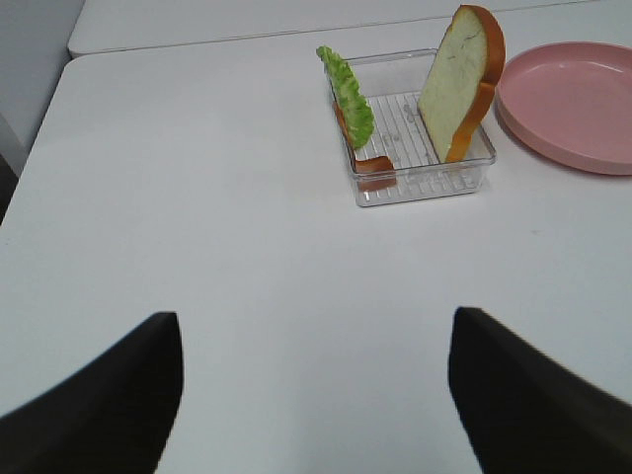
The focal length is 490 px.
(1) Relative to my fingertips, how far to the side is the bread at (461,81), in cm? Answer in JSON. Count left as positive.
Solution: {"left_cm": -14.4}
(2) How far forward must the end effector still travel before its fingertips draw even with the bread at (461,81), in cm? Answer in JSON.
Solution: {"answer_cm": 37.0}
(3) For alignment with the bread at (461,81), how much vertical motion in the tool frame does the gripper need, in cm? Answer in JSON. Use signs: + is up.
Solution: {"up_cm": 2.7}
